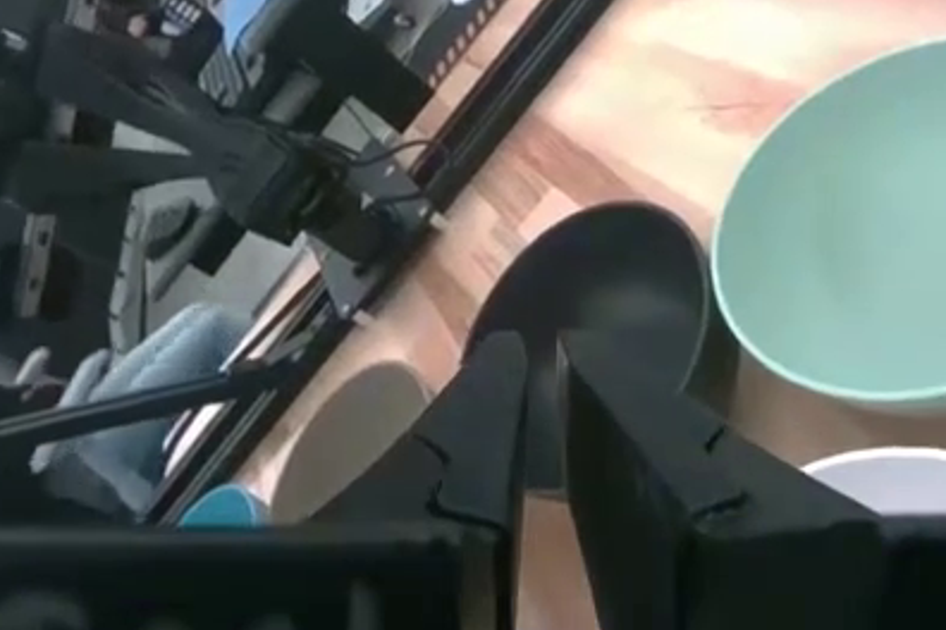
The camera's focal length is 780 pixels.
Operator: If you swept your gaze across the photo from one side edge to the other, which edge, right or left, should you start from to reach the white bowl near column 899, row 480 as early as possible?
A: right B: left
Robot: A: right
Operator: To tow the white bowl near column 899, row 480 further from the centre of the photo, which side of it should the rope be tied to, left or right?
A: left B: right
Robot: B: right
